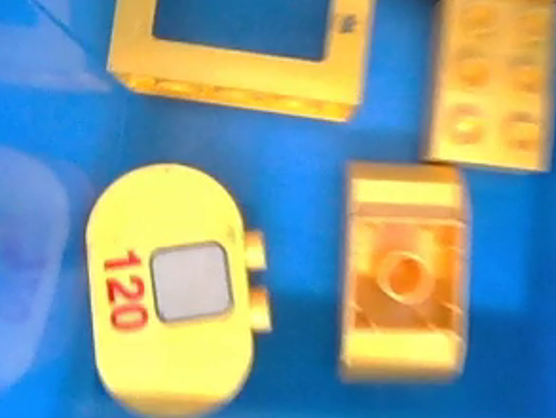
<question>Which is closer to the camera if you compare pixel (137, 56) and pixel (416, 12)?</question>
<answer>Pixel (137, 56)</answer>
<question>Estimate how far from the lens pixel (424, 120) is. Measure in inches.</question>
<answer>8.5 inches</answer>
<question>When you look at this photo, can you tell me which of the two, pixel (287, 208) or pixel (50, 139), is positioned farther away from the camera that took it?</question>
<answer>Pixel (287, 208)</answer>
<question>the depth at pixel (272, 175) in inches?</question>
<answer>8.7 inches</answer>
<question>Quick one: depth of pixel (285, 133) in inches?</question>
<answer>8.7 inches</answer>
